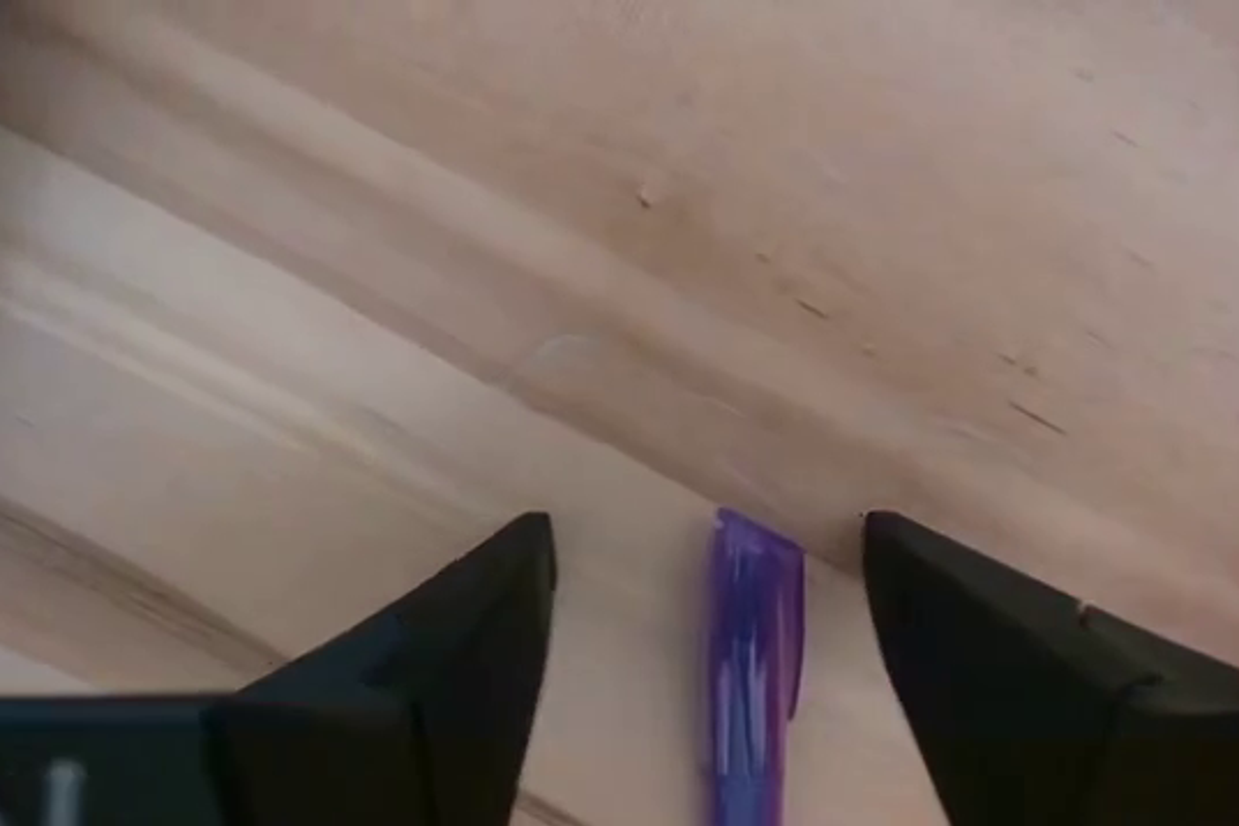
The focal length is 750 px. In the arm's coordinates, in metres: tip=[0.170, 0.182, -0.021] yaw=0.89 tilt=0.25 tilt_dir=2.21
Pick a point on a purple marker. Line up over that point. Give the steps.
Purple marker: pixel (755, 672)
Going straight down, the gripper lands at: (716, 551)
Error right in the picture ≈ 0.006 m
Error up in the picture ≈ -0.018 m
Picture right, in the arm's axes = (cos(yaw), sin(yaw)) = (cos(0.89), sin(0.89)) = (0.629, 0.777)
Picture up, in the arm's axes = (-sin(yaw), cos(yaw)) = (-0.777, 0.629)
Move = error right × picture right + error up × picture up = 0.006 × (0.629, 0.777) + (-0.018) × (-0.777, 0.629) = (0.018, -0.007) m
Target = tip + move = (0.170, 0.182) + (0.018, -0.007) = (0.188, 0.175) m
Length of the move = √(0.018² + (-0.007)²) = 0.019 m
Lined up already (within 0.02 m)? 0.019 < 0.02, so yes
